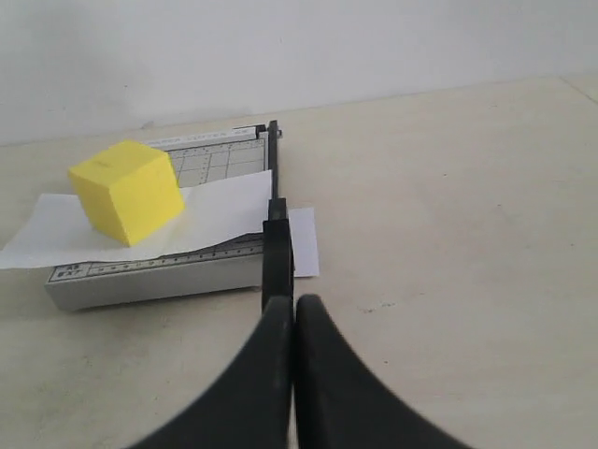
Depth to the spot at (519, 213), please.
Approx. 0.426 meters
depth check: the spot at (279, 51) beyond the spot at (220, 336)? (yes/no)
Yes
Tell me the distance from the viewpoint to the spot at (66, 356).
Approx. 0.358 meters
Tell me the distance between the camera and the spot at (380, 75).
Approx. 0.649 meters
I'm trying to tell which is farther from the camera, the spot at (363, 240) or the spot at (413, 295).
The spot at (363, 240)
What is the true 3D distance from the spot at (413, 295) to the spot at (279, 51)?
Approx. 0.398 meters
